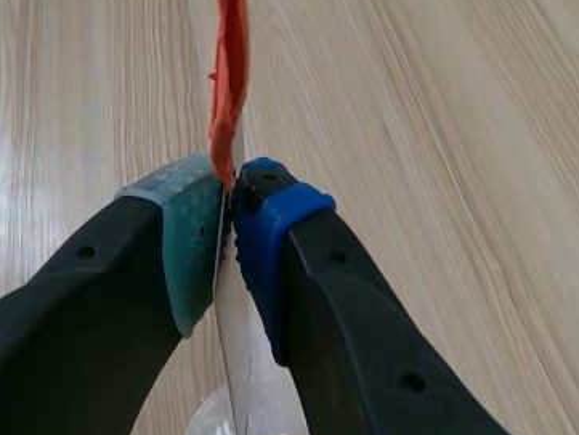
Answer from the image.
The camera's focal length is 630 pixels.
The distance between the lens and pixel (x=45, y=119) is 53.9 centimetres.
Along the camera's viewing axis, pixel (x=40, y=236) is 47.9 centimetres out.
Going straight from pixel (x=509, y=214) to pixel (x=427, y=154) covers 7.8 centimetres.
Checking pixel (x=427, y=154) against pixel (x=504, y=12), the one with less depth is pixel (x=427, y=154).
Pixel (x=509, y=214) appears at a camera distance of 46.1 centimetres.
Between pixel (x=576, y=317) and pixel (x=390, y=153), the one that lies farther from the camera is pixel (x=390, y=153).
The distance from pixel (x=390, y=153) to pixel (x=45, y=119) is 29.7 centimetres.
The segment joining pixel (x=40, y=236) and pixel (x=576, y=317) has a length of 38.7 centimetres.
